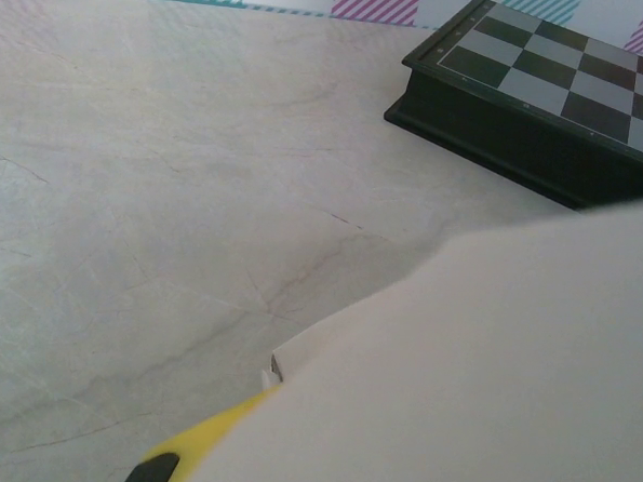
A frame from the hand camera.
distance camera the point at x=638, y=8
Don't use digits.
=> forty-seven centimetres
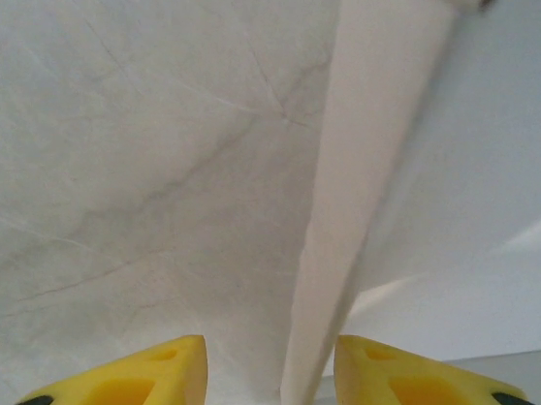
distance camera the point at x=126, y=131
Don't use digits.
=> twelve centimetres
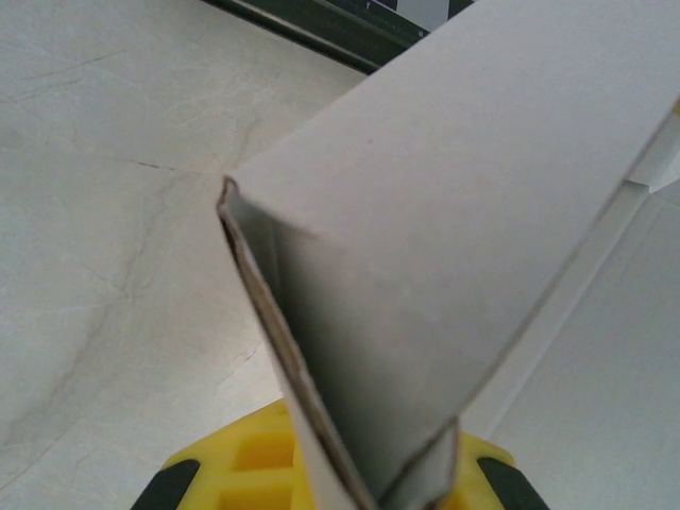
distance camera the point at x=169, y=125
Don't use digits.
=> twenty-two centimetres
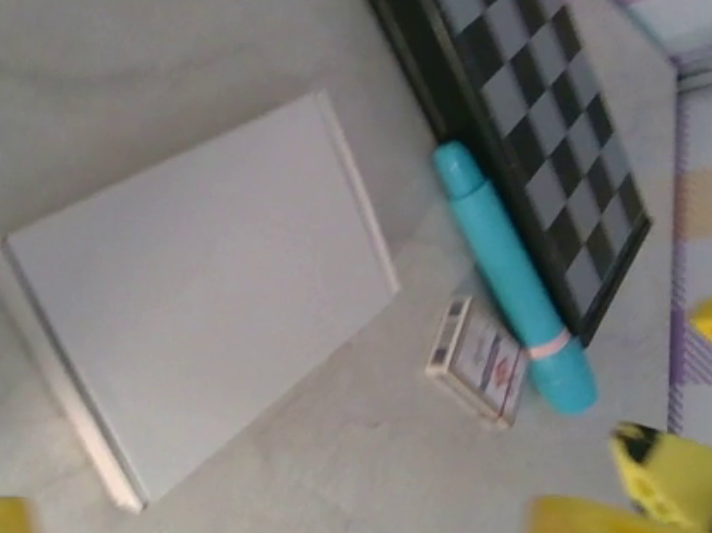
distance camera the point at x=678, y=209
Don't use digits.
=> eighty-eight centimetres
